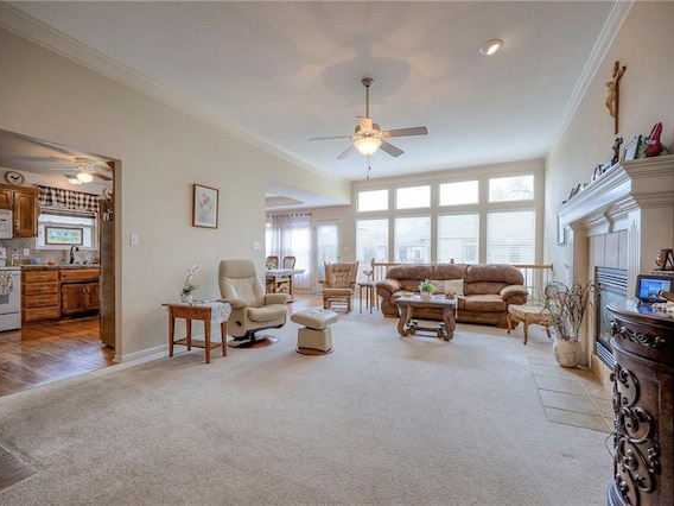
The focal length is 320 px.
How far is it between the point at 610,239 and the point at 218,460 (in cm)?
342

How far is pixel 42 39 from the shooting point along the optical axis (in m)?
2.60

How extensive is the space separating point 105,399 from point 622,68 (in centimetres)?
470

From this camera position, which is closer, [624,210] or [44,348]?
[624,210]

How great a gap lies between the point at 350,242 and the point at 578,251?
5.28 metres

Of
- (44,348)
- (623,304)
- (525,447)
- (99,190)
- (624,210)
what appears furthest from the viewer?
(99,190)

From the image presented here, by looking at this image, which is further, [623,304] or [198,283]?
[198,283]

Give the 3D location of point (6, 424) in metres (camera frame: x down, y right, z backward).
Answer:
(1.12, -2.17, -2.07)

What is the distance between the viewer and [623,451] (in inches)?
50.4

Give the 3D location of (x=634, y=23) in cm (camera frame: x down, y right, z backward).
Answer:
(-161, 209, -226)

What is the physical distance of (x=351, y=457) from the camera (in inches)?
69.3

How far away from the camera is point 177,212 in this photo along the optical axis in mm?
3820

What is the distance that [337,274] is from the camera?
260 inches

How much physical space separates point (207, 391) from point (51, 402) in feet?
3.65

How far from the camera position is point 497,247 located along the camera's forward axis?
6.74 meters

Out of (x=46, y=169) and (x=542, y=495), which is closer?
(x=542, y=495)

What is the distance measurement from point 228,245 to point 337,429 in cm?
326

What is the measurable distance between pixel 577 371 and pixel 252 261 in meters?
3.92

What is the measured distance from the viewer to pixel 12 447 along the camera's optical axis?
1.84m

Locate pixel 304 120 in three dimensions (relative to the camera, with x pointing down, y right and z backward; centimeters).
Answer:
(-182, -45, -439)

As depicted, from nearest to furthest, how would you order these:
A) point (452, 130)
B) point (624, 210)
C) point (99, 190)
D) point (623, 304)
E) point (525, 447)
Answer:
point (623, 304), point (525, 447), point (624, 210), point (452, 130), point (99, 190)

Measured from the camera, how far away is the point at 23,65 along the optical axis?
8.33 feet

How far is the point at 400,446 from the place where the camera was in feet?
6.14
